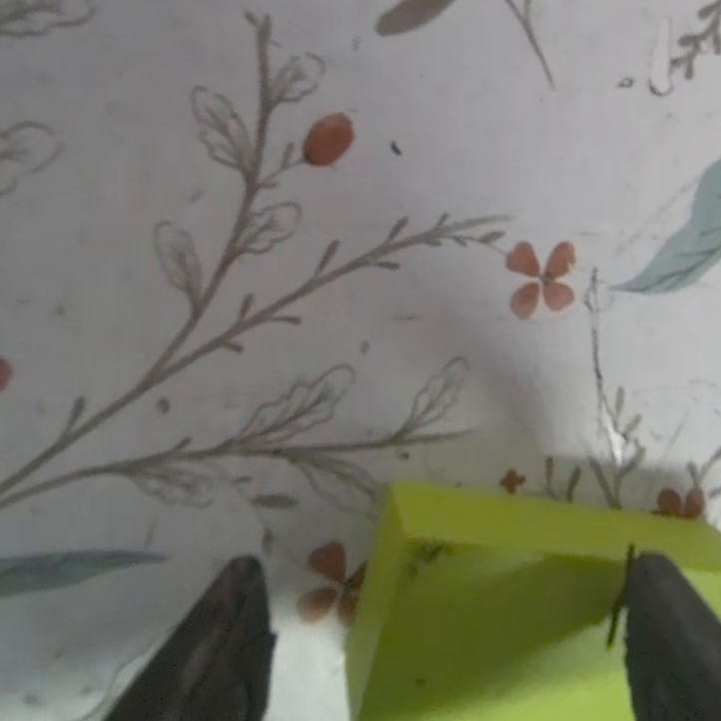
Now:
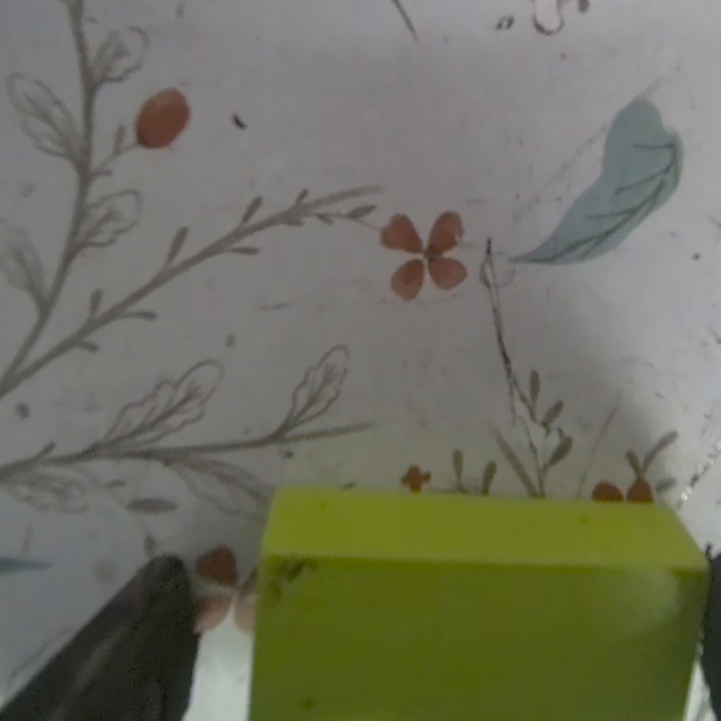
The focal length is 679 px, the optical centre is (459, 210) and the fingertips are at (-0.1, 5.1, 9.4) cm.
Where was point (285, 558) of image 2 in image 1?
[425, 541]
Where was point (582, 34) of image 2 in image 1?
[686, 98]
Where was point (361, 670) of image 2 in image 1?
[478, 652]
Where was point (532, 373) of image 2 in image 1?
[619, 389]
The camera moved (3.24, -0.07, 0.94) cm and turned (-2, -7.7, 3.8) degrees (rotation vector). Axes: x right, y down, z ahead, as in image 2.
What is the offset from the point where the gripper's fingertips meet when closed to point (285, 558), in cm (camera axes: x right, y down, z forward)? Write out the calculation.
In image 1: (425, 541)
Lens distortion: small
Corrected for the turn = (425, 541) rotated by (2, 7.7, -3.8) degrees = (537, 512)
Shift in x = 537 - 285 = 252 px
Pixels from centre = 537 - 459 = 78 px
Depth = (focal length * move right - pixels from centre * move ahead) / shift = (679 * 3.24 - 78 * 0.94) / 252 = (2199.96 - 73.32) / 252 = 2126.64 / 252 = 8.4 cm
Right of the camera ≈ -2.2 cm
Down from the camera ≈ 4.1 cm
From the fingertips = (right, down, depth) - fingertips = (-2.2, 4.1, 8.4) - (-0.1, 5.1, 9.4) = (-2.1, -1.0, -1.0) cm
Between the fingers? maybe
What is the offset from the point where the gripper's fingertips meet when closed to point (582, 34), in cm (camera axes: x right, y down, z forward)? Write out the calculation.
In image 1: (686, 98)
Lens distortion: small
Corrected for the turn = (686, 98) rotated by (2, 7.7, -3.8) degrees = (785, 48)
Shift in x = 785 - 582 = 203 px
Pixels from centre = 785 - 459 = 326 px
Depth = (focal length * move right - pixels from centre * move ahead) / shift = (679 * 3.24 - 326 * 0.94) / 203 = (2199.96 - 306.44) / 203 = 1893.52 / 203 = 9.3 cm
Right of the camera = (x - centre x) * depth / focal length = (582 - 459) * 9.3 / 679 = 1.7 cm
Down from the camera = (y - centre y) * depth / focal length = (34 - 210) * 9.3 / 679 = -2.4 cm
From the fingertips = (right, down, depth) - fingertips = (1.7, -2.4, 9.3) - (-0.1, 5.1, 9.4) = (1.8, -7.5, -0.1) cm
Between the fingers? no
